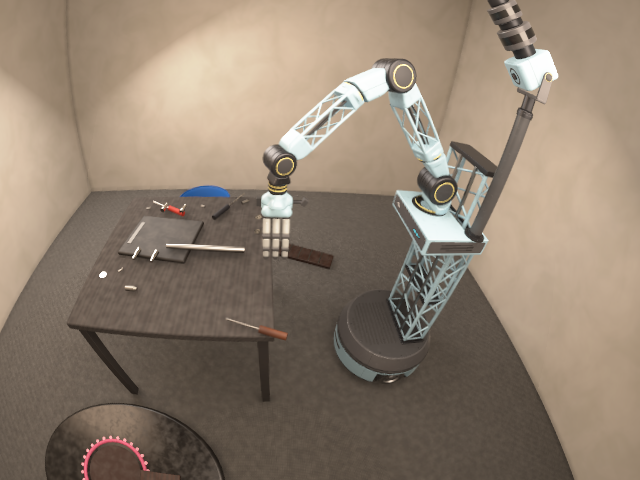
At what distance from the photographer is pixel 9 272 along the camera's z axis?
1.519m

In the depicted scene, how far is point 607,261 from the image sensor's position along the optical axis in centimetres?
122.4

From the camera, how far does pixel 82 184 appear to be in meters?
2.714

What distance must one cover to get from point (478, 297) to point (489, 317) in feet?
0.763

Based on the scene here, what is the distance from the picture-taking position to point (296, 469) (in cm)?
124.0

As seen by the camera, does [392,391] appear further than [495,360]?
No

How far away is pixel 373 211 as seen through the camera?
3.286 meters

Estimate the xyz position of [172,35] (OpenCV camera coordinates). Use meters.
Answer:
(-1.384, -1.919, 2.116)

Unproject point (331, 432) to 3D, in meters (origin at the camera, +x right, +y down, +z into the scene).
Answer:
(0.064, 1.072, 1.433)

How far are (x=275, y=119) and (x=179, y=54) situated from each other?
1198mm

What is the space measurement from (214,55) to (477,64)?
8.389 ft

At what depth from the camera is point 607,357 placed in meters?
1.126

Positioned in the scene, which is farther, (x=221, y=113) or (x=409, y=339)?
(x=221, y=113)

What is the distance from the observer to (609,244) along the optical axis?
47.72 inches

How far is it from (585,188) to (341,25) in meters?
2.452

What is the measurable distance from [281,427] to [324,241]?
169.9cm

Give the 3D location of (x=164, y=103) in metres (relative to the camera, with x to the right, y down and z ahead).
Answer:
(-1.569, -1.378, 2.529)

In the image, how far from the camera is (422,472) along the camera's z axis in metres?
1.252

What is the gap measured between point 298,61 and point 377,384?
2.783m

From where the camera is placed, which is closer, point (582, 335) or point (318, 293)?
point (582, 335)

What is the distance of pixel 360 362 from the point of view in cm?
159.9
